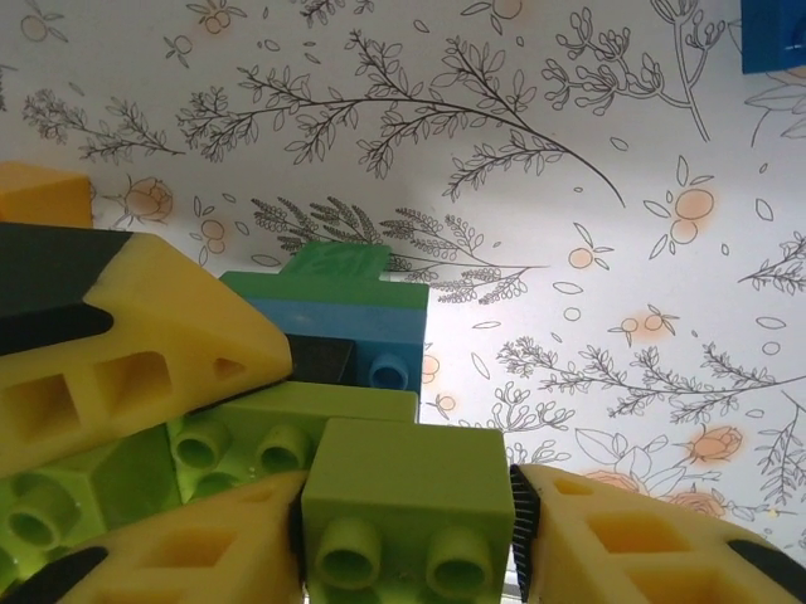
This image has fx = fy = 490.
[request] If the picture were rotated 90 degrees to the left, would the fine black tree-like sprig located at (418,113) sit below or above the small lime-green lego brick located at (265,433)?
[reply] above
[request] If the arm picks up the fine black tree-like sprig and sets it down on the blue brick located at (773,24), is its sideways motion in the image rightward?
[reply] yes
[request] If the small lime-green lego brick located at (265,433) and the blue brick located at (773,24) exchange spots in this image, where does the small lime-green lego brick located at (265,433) sit relative to the blue brick located at (773,24), right or left?
[reply] right
[request] If pixels are streamed from the bottom row upward, does the blue brick located at (773,24) arrive before the small lime-green lego brick located at (265,433)?
[reply] no
[request] First claim: the blue brick located at (773,24) is not nearer the camera than the small lime-green lego brick located at (265,433). Second claim: the small lime-green lego brick located at (265,433) is not nearer the camera than the blue brick located at (773,24). Which is accurate, the second claim or the first claim?
[reply] the first claim
[request] Is `depth(the blue brick located at (773,24)) - depth(the small lime-green lego brick located at (265,433))` negative or positive?
[reply] positive
